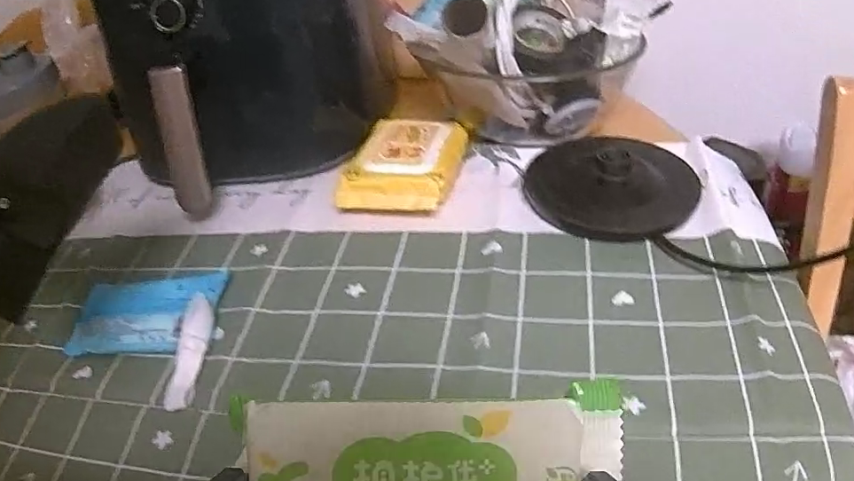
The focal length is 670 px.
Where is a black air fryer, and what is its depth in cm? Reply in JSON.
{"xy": [241, 35], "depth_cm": 50.8}
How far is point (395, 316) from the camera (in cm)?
46.4
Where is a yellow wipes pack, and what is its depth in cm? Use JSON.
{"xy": [405, 164], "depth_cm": 54.2}
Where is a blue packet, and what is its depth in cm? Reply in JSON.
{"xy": [148, 315], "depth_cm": 47.6}
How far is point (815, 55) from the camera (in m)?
0.720
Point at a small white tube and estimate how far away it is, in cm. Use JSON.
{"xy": [188, 350], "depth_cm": 44.4}
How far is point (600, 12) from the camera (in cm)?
55.2
